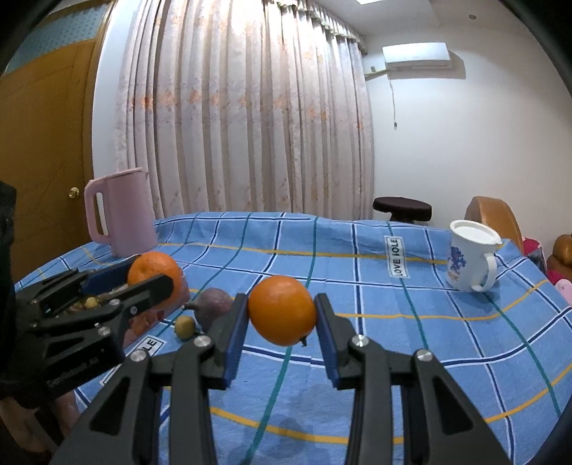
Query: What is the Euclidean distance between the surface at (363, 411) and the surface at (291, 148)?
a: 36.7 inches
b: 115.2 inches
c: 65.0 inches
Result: c
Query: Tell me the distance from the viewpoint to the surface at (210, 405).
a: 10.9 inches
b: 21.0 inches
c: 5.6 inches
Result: c
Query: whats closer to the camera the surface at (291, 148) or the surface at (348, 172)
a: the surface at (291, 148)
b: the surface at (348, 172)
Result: a
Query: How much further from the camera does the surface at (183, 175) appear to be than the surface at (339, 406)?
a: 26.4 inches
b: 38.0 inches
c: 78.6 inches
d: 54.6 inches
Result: b
